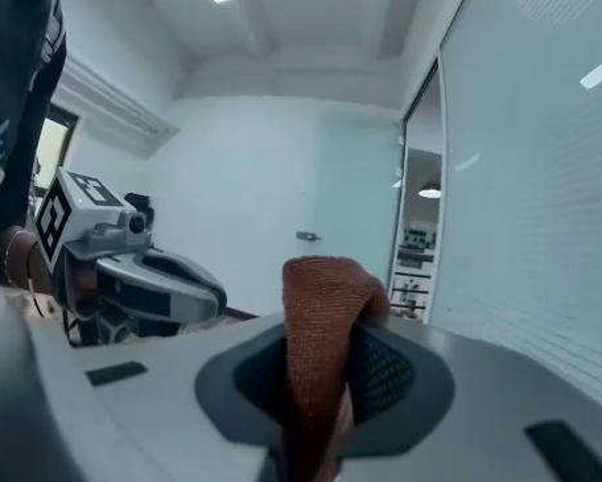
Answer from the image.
In this image, the depth of the surface at (268, 136) is roughly six feet.
Looking through the camera, the surface at (421, 209) is about ten feet away.
When the surface at (318, 333) and the surface at (317, 182) are compared by camera distance, the farther is the surface at (317, 182).
The camera's distance to the surface at (256, 112) comes out to six feet.
Out of the surface at (271, 190) and the surface at (487, 241), the one further from the camera is the surface at (271, 190).
